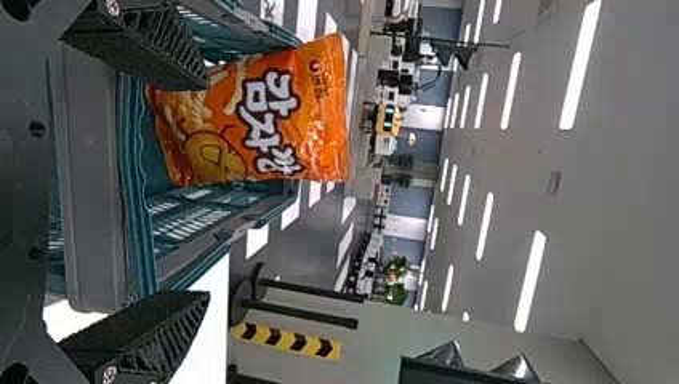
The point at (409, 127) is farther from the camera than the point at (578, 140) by 8.48 meters.
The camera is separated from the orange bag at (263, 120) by 0.38 meters.
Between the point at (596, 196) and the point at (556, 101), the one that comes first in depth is the point at (596, 196).
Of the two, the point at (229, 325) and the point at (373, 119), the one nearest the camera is the point at (229, 325).
